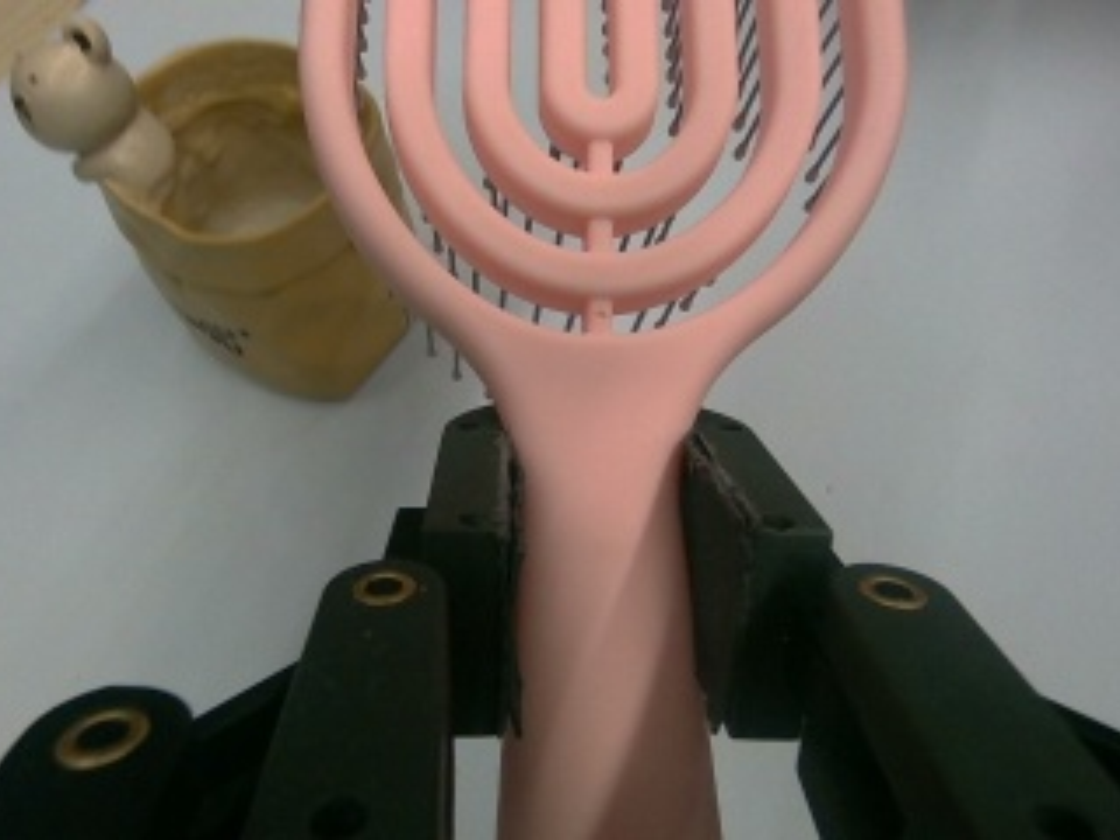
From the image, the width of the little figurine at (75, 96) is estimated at 0.9 inches.
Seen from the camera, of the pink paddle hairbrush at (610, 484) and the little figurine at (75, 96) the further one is the little figurine.
